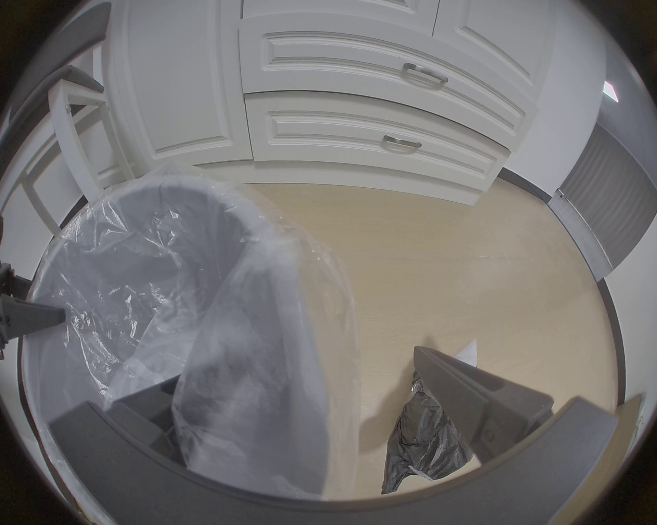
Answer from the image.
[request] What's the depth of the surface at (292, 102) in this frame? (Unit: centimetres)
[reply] Maybe 31.8 centimeters.
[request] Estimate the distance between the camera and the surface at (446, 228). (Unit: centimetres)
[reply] It's about 46.7 centimeters away.
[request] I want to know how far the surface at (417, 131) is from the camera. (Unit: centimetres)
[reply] I'd say 36.7 centimeters.
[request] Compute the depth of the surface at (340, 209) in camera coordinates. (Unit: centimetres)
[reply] Roughly 46.3 centimeters.
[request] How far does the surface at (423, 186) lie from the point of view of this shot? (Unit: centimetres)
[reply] Estimated at 51.9 centimeters.
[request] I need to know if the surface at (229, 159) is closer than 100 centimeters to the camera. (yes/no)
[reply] yes
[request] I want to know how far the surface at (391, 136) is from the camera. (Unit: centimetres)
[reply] Close to 38.7 centimeters.
